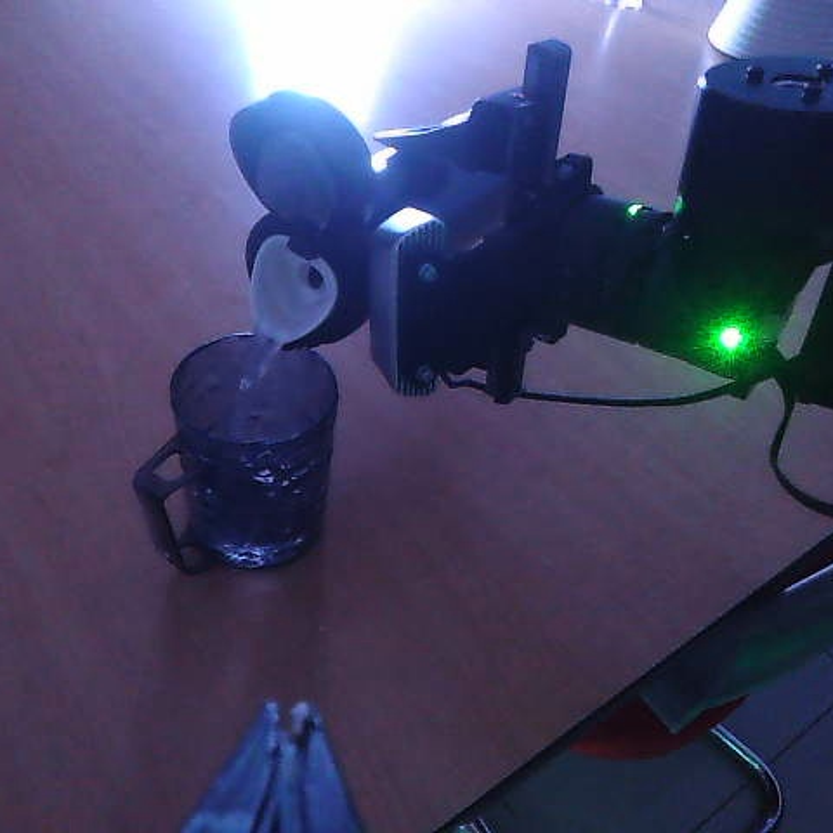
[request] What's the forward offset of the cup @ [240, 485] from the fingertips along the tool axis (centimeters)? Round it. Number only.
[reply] 23
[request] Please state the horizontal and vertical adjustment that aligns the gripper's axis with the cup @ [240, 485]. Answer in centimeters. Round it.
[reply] left: 5, down: 12
